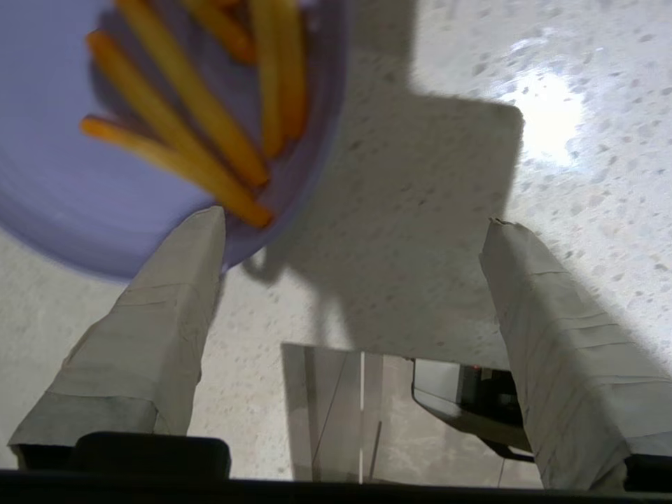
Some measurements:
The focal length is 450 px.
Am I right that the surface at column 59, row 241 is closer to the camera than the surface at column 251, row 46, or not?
No
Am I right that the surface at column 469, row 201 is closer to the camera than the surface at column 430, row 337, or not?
Yes
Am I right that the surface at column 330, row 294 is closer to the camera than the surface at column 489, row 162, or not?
No
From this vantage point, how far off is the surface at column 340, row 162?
7.2 inches
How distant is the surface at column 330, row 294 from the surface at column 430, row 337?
2.0 inches
